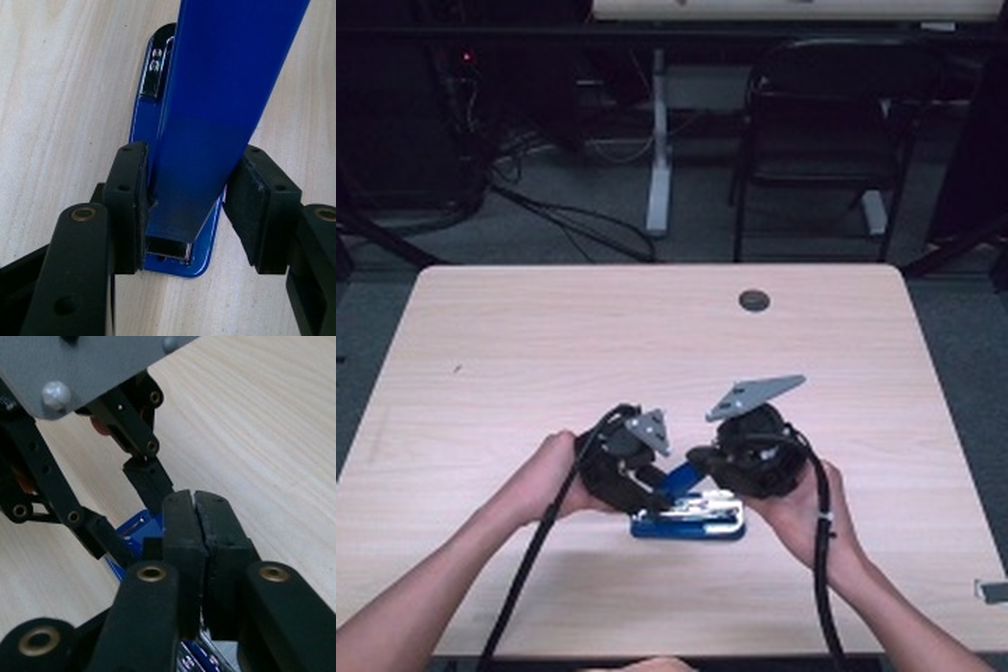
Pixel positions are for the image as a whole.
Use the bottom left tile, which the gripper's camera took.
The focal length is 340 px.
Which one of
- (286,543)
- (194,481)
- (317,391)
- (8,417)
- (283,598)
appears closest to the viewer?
(283,598)

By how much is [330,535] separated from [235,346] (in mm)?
202

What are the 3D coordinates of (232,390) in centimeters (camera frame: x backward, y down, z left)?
(-30.3, -10.1, -5.7)

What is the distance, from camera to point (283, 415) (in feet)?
0.942

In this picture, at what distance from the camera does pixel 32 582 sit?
23.7cm

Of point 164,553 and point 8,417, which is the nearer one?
point 164,553

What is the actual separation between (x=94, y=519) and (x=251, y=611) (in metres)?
0.095

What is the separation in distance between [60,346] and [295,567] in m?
0.202

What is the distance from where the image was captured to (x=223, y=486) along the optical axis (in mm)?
261

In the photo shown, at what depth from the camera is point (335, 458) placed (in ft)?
0.872

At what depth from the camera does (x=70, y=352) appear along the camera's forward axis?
0.083 m

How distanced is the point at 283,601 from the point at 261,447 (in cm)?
22.7

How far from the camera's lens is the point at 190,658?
197mm

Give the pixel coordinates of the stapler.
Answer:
(139, 535)

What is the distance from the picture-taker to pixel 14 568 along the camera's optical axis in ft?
0.795

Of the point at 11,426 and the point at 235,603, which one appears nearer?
the point at 235,603

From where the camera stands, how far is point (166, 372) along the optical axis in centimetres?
31.8

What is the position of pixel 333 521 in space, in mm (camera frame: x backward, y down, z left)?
(-243, 12, -117)
